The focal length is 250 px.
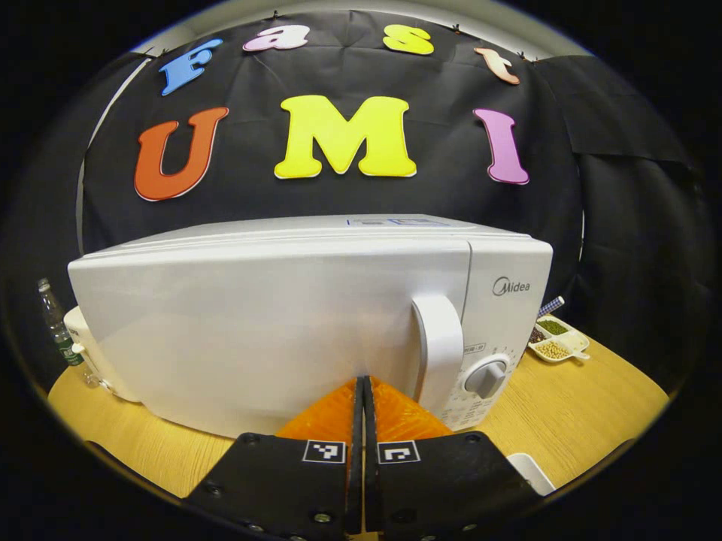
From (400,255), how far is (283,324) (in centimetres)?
7.1

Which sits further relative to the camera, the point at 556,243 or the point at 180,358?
the point at 556,243

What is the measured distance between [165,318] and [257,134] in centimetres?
55.0

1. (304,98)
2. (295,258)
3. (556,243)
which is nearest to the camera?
(295,258)

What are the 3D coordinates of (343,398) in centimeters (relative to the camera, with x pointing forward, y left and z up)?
(11.0, 1.0, -7.7)

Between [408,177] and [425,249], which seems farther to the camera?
[408,177]

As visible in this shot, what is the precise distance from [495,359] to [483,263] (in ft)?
0.276

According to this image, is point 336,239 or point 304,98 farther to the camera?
point 304,98

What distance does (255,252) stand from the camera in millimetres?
105

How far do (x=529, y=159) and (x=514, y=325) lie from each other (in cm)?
70.6

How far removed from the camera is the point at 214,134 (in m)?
0.427

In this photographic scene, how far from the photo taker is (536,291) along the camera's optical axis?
0.128m

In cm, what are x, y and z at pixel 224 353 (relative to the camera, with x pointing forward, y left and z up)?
(11.9, 8.2, -5.6)

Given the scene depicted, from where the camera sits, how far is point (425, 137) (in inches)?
20.14

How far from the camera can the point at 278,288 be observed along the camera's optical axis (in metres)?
0.110

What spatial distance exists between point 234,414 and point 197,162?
0.603 metres

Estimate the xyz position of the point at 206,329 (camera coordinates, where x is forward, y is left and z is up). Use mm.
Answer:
(113, 88, -38)

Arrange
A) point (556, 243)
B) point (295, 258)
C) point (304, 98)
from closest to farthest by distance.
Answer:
point (295, 258) < point (304, 98) < point (556, 243)

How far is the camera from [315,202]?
1.705 feet

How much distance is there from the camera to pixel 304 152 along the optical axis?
489mm

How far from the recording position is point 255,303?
111mm

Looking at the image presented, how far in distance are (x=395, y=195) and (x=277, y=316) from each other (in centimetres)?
49.4

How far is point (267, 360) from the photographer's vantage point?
12.3cm
